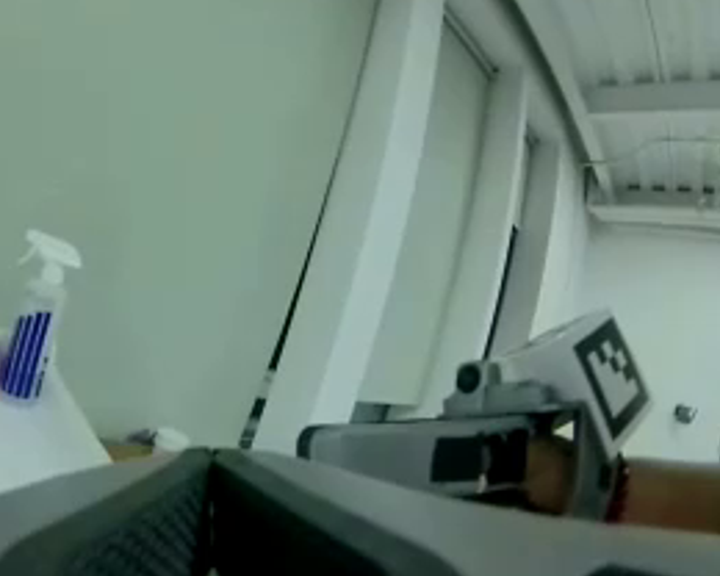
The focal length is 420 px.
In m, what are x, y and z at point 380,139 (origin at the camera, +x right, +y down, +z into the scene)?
(0.083, -0.478, 1.348)

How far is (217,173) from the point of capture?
1.057 m

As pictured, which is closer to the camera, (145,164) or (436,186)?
(145,164)

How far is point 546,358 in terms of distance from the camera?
0.744 feet

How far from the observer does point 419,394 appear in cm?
210.0

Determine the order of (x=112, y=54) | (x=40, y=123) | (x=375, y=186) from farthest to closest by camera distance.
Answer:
1. (x=375, y=186)
2. (x=112, y=54)
3. (x=40, y=123)

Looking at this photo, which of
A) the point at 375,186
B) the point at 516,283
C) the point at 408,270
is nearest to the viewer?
the point at 375,186

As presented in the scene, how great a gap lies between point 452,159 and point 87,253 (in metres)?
1.689

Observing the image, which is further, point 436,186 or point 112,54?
point 436,186

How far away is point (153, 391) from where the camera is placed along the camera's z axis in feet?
3.378

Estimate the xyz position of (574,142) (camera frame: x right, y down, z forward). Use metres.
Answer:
(1.615, -1.007, 3.021)

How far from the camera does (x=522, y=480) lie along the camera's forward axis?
8.02 inches

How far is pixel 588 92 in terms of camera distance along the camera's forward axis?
259.0cm

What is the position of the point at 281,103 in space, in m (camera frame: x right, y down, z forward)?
(-0.216, -0.561, 1.185)

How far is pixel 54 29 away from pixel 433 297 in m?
1.813

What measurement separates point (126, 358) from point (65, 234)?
1.198 feet

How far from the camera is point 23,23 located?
1.915ft

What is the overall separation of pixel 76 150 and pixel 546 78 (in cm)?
264.7

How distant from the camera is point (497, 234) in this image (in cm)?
210.3

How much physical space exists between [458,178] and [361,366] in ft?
3.730

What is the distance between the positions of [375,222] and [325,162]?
0.891 ft

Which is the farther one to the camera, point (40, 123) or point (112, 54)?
point (112, 54)

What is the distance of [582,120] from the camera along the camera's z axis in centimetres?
268.7
